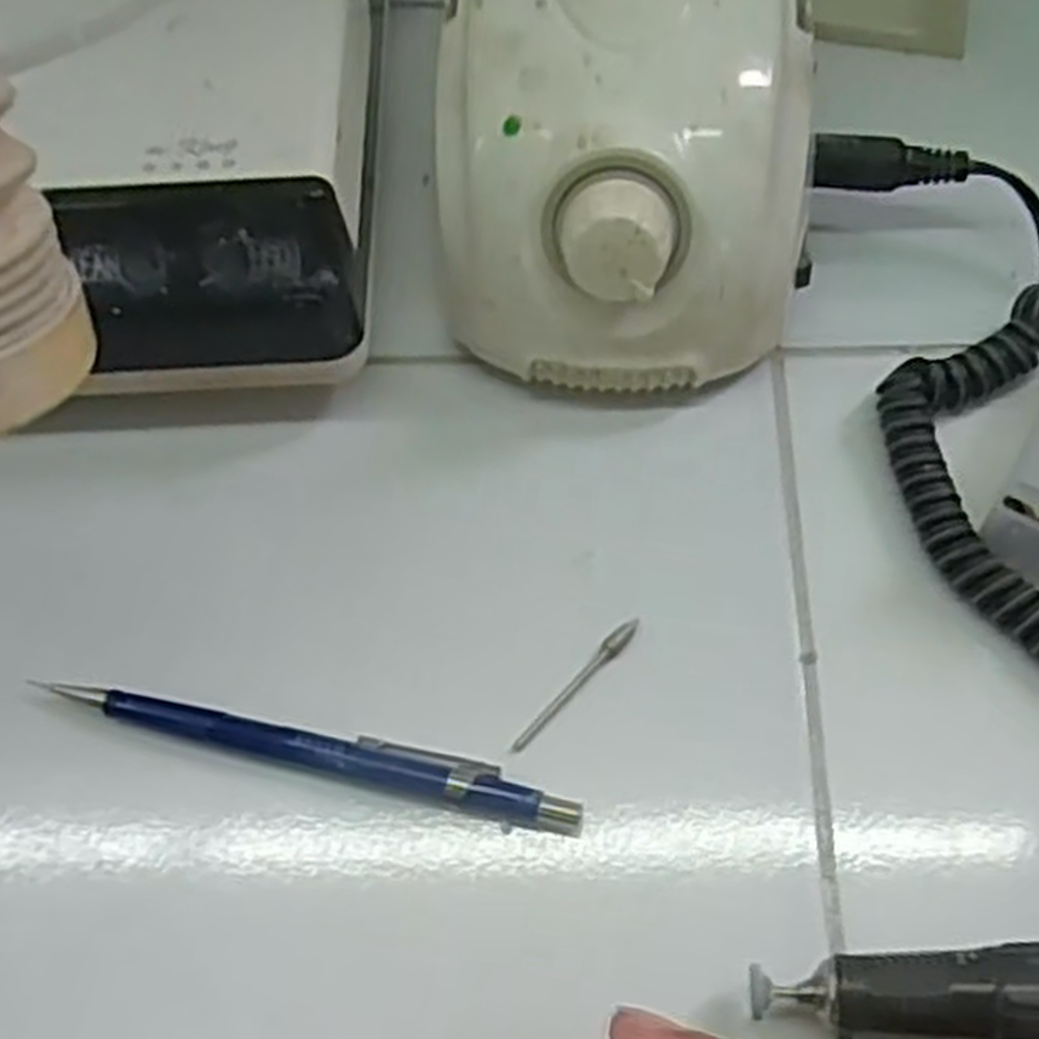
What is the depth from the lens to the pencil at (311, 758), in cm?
27.4
